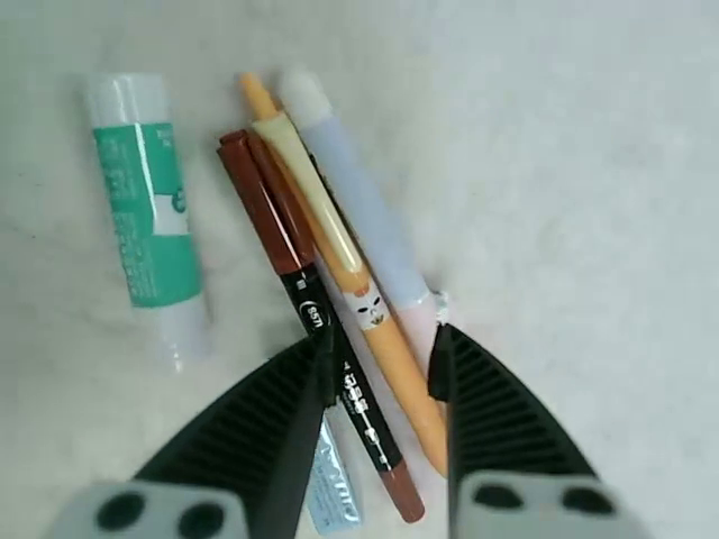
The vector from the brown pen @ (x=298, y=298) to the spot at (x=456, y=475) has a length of 3.2 inches.
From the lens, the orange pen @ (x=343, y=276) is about 6.0 inches away.
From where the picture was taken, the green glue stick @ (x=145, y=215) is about 5.4 inches away.
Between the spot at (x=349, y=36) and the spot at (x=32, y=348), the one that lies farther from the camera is the spot at (x=32, y=348).
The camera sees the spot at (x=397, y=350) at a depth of 6.3 inches.
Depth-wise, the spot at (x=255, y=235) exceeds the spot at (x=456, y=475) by 2.8 inches.
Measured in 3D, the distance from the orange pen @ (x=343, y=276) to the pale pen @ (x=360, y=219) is 0.7 inches.
